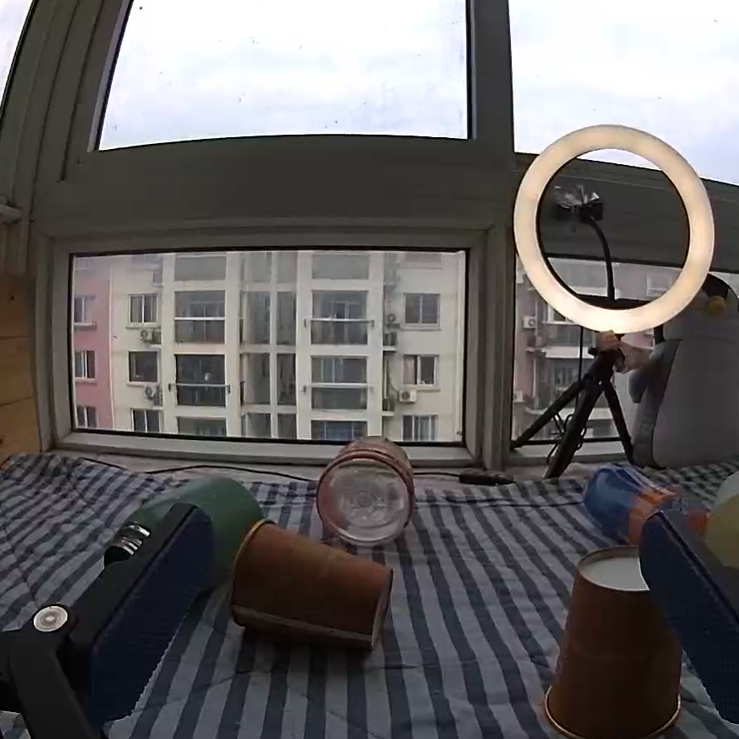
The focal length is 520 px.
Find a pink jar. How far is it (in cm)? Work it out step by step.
Position in the image: (364, 492)
Edges: (316, 492), (414, 492)
Apparent size = 414 - 316 = 98 px
Real size ≈ 8.4 cm
Distance from the camera = focal length · real size / apparent size = 520 · 8.4 / 98 = 44.6 cm
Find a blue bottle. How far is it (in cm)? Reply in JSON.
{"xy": [628, 505], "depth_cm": 39.4}
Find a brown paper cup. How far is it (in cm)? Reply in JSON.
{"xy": [611, 656], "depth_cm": 18.9}
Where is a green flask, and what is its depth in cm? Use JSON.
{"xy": [226, 513], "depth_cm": 34.1}
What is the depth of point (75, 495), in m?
0.452
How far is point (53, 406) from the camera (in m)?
0.650
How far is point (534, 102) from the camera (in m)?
0.734
